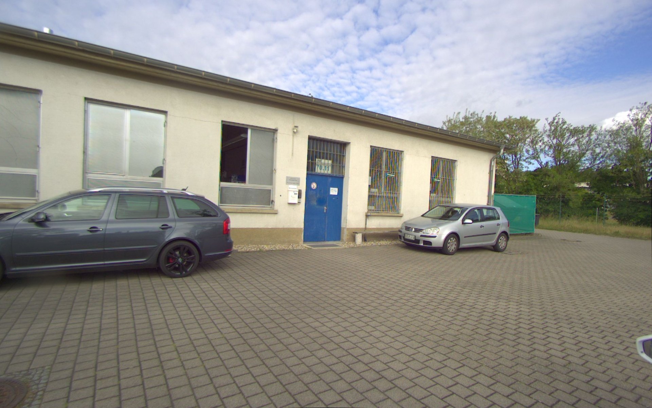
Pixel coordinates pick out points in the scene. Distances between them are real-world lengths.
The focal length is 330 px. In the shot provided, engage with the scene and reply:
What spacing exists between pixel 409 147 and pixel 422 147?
0.74m

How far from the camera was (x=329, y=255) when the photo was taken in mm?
8257

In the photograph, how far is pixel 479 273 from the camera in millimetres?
6847

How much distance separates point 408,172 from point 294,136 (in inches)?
195

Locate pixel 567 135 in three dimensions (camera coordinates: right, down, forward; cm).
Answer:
(2842, -807, 3972)

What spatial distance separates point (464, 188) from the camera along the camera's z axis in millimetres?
14628

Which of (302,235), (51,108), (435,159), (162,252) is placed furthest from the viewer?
(435,159)

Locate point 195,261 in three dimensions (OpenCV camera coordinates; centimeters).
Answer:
(-267, 106, 670)

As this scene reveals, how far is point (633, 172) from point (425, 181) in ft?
107

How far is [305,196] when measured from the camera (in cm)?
1067

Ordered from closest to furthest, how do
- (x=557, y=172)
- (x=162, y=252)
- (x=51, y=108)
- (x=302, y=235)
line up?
1. (x=162, y=252)
2. (x=51, y=108)
3. (x=302, y=235)
4. (x=557, y=172)

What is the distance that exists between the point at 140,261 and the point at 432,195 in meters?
11.0

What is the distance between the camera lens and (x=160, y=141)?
8.18m

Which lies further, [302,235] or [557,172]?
[557,172]

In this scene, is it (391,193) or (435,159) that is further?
(435,159)

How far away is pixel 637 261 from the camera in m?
10.1

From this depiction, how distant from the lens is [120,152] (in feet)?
25.3

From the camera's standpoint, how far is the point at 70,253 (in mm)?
4937

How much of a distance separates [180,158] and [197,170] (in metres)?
0.49

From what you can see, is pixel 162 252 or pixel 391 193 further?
pixel 391 193

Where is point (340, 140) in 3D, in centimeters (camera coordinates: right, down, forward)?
(40, -212, 1123)

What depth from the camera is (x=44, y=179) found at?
6.92 m

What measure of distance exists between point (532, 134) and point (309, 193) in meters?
40.5
